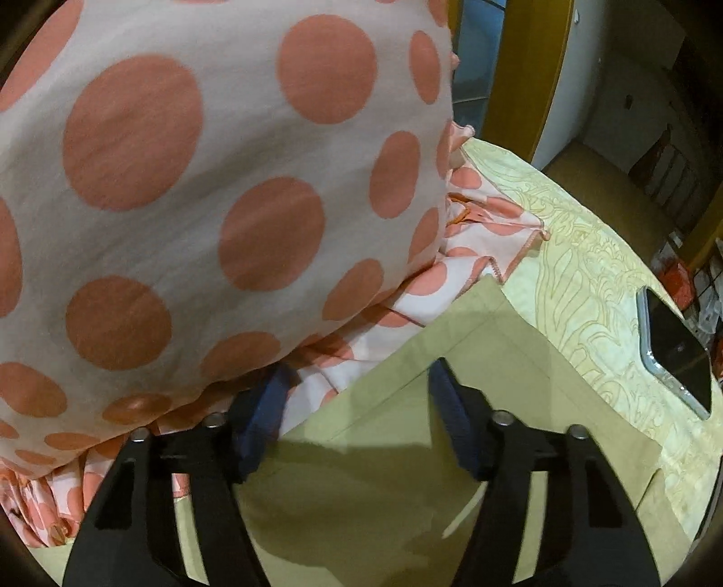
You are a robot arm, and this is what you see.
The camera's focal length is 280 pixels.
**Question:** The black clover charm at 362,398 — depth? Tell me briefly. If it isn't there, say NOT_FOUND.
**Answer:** NOT_FOUND

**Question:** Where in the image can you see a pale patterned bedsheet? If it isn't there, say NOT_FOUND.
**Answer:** 583,252

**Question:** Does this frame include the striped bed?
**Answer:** no

